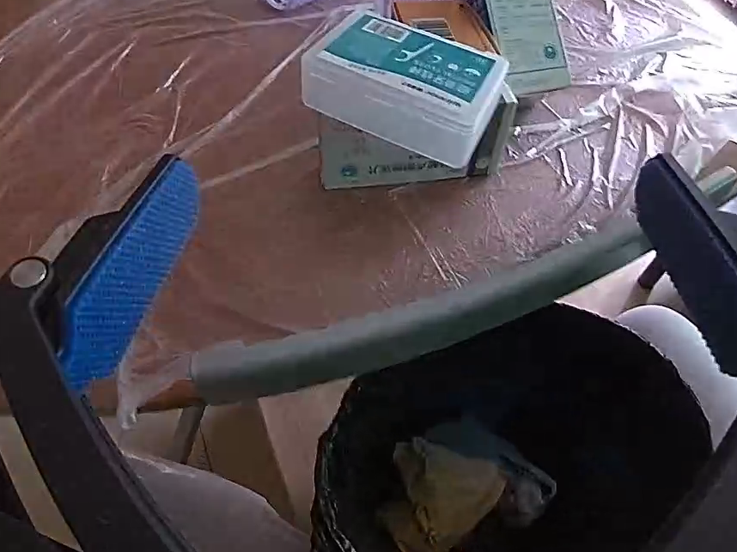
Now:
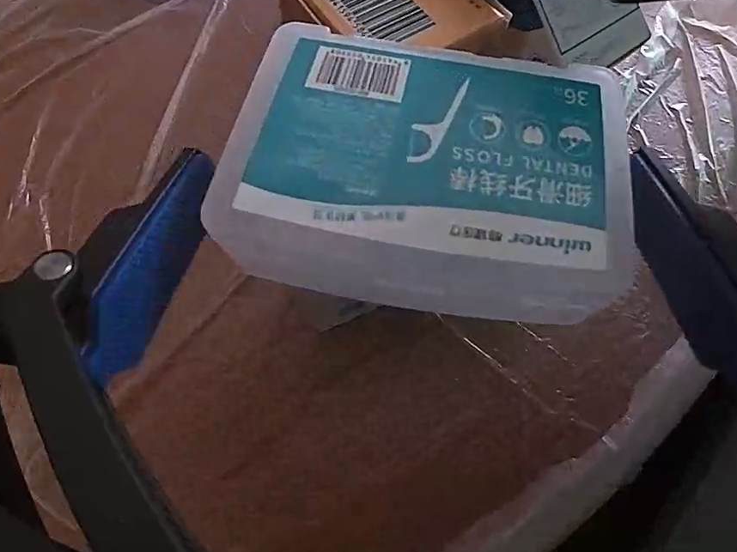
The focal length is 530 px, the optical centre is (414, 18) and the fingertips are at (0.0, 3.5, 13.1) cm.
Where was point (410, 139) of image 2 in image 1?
[399, 53]
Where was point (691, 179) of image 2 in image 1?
[587, 186]
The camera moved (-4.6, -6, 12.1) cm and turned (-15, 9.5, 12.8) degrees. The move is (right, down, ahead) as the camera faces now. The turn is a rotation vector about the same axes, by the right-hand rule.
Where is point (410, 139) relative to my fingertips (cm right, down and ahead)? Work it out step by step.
Same point in image 1: (399, 53)
Lens distortion: small
Corrected for the turn = (399, 53) rotated by (15, -9.5, -12.8) degrees = (302, -74)
Shift in y = -74 - 139 = -213 px
Pixels from centre = -74 - 18 = -92 px
Depth = (focal length * move down - pixels from centre * move ahead) / shift = (530 * (-6) - (-92) * 12.1) / (-213) = (-3180 - (-1113.2)) / (-213) = -2066.8 / (-213) = 9.7 cm
Right of the camera = (x - centre x) * depth / focal length = (410 - 414) * 9.7 / 530 = -0.1 cm
Down from the camera = (y - centre y) * depth / focal length = (139 - 18) * 9.7 / 530 = 2.2 cm
Offset = (right, down, depth) - fingertips = (-0.1, 2.2, 9.7) - (0.0, 3.5, 13.1) = (-0.1, -1.3, -3.4) cm
If I closed now, would that point be between the fingertips? no
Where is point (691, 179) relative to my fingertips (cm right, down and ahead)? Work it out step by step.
Same point in image 1: (587, 186)
Lens distortion: too large to triangulate
Depth ≈ 17.2 cm
Right of the camera ≈ 10.4 cm
Down from the camera ≈ 6.0 cm
Offset = (right, down, depth) - fingertips = (10.4, 6.0, 17.2) - (0.0, 3.5, 13.1) = (10.4, 2.5, 4.1) cm
If I closed now, would that point be between the fingertips? no
